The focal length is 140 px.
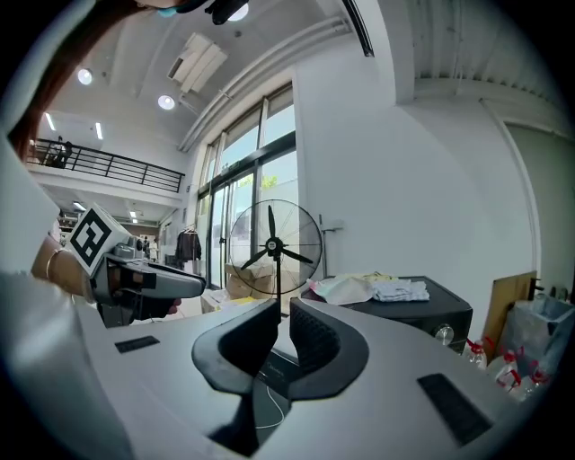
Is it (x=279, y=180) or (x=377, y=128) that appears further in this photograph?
(x=279, y=180)

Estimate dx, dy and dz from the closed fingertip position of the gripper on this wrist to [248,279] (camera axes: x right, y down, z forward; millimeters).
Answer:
(-366, 441, 1223)

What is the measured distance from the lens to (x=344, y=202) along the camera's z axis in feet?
3.519

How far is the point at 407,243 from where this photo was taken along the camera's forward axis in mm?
779

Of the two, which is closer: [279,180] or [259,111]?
[279,180]

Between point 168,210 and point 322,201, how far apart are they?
5.607 metres

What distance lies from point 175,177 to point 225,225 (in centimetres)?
318.9

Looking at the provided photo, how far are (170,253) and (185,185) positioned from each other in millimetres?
2140

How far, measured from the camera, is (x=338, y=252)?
42.10 inches

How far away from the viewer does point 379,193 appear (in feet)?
3.000

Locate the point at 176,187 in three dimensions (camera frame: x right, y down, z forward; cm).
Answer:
(-358.1, -147.8, 368.6)

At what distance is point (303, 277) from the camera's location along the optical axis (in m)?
1.023

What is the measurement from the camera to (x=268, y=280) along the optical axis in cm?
147.0

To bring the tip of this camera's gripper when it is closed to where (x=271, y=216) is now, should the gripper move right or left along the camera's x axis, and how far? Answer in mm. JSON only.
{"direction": "left", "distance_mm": 97}

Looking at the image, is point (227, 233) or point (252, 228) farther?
point (227, 233)

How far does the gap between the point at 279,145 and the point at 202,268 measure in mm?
3195

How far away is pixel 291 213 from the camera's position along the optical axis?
1215 mm

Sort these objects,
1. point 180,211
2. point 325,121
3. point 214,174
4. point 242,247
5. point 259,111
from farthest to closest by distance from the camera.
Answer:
1. point 180,211
2. point 214,174
3. point 259,111
4. point 242,247
5. point 325,121

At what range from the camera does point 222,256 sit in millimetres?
2447

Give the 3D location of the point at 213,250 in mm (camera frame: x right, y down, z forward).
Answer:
(-1539, 397, 2727)

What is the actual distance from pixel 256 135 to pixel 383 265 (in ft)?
9.619

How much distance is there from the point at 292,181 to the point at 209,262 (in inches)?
96.87

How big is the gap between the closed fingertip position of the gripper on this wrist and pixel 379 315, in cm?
36.1

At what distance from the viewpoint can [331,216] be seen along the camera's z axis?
1.130 metres

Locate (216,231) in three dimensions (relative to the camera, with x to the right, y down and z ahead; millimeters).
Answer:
(-1466, -11, 2725)

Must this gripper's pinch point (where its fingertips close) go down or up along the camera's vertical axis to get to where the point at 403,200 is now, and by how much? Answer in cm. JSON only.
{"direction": "up", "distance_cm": 28.5}

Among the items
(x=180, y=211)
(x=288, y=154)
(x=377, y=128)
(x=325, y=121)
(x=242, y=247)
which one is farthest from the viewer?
(x=180, y=211)
